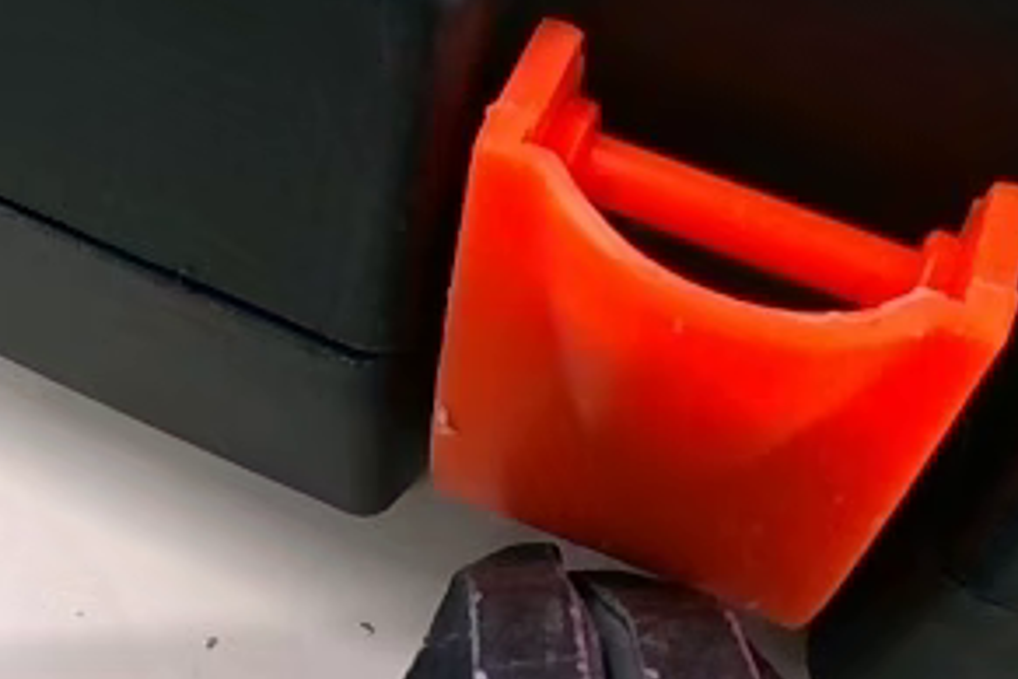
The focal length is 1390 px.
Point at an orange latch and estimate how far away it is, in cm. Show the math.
Pixel: (718, 393)
Edges: (455, 246), (956, 424)
Apparent size = sqrt((956 - 455)**2 + (424 - 246)**2) = 532 px
Physical size ~ 2.6 cm
Depth = focal length * physical size / apparent size = 1390 * 2.6 / 532 = 6.8 cm
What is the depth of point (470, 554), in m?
0.109
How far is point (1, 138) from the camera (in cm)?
8.2
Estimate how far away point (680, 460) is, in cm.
7.4
